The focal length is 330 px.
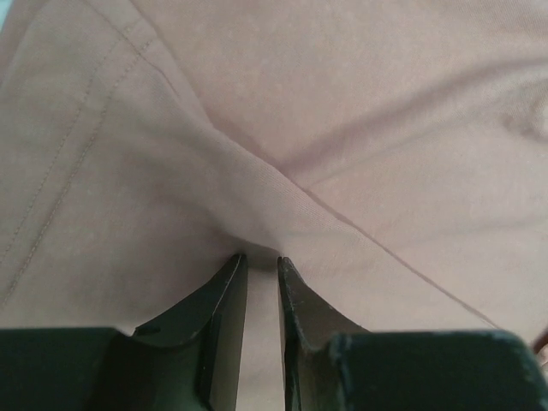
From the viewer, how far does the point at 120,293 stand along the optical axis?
136 mm

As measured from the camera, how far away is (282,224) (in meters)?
0.149

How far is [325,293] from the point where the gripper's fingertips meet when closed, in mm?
47

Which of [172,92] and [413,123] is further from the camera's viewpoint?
[413,123]

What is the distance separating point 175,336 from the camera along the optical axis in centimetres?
6.7

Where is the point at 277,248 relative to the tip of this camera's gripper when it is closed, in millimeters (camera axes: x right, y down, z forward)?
(7, -6, 6)

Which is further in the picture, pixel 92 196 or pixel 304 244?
pixel 304 244

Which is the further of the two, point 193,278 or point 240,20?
point 193,278

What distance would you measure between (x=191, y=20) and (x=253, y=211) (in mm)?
74

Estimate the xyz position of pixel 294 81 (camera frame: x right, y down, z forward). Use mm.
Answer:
(6, -50, 133)

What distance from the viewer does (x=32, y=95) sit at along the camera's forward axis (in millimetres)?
105

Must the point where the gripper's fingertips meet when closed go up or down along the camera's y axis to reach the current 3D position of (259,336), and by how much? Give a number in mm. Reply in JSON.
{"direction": "down", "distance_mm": 40}

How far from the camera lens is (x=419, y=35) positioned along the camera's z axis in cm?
14.5

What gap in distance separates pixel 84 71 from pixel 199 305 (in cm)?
8.4

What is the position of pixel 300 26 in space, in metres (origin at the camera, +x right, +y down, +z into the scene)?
(0.008, -0.069, 0.126)

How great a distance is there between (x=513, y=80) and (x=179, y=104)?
17.0cm

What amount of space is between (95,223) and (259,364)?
109 mm

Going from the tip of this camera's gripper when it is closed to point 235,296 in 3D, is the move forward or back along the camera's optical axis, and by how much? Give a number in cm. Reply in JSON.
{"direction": "back", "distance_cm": 2.8}

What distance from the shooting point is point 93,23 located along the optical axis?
0.339 feet

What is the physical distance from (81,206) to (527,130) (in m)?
0.230

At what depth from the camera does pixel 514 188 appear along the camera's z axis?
202 mm

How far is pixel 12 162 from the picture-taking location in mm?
109

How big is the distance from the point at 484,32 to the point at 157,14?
0.147 meters

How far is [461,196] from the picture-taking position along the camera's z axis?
0.617ft

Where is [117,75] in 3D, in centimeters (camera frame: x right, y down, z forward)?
(-5.4, -4.4, 11.0)
